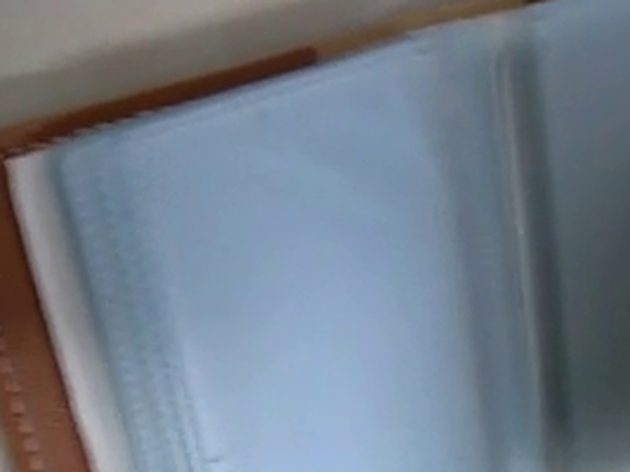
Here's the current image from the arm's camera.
The camera is separated from the point at (286,366) by 5.3 inches.
The point at (128,10) is at a depth of 4.9 inches.
The z-distance from the camera to the point at (241,251) is 5.0 inches.
The camera is separated from the point at (522,359) by 6.5 inches.
